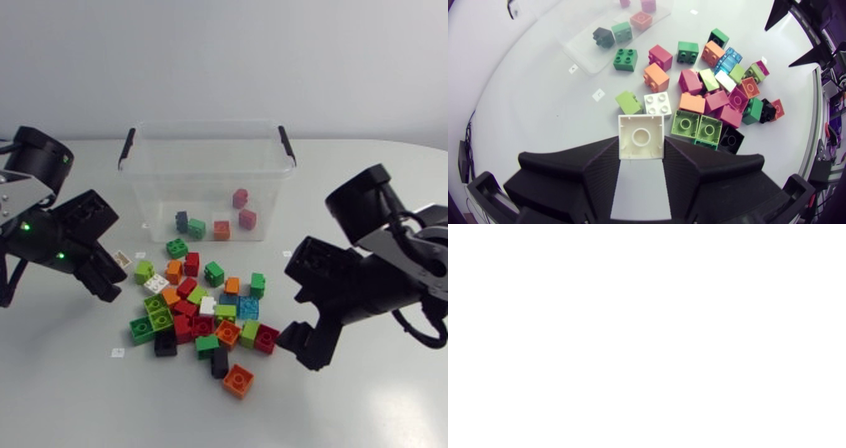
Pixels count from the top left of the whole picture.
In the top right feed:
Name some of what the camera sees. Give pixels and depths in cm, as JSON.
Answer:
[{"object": "white brick", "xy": [641, 134], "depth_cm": 10.0}]

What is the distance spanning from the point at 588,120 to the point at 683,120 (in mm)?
137

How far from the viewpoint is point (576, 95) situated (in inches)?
8.66

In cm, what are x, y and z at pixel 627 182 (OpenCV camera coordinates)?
(-1.8, 10.8, 16.8)

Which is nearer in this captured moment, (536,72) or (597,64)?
(597,64)

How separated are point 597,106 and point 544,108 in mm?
114

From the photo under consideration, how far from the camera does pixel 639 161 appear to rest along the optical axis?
0.18 metres

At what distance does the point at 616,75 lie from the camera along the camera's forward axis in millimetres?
225

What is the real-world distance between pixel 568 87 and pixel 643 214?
23.7cm

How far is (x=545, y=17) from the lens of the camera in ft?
0.63

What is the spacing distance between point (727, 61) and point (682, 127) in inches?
4.92

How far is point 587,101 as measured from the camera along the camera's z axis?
21.4cm

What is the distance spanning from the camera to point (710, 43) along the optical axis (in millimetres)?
193

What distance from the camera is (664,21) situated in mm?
260

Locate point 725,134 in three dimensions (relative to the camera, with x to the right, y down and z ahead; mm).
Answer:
(108, 42, 156)

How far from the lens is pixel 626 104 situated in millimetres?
172

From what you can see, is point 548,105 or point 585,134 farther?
point 548,105
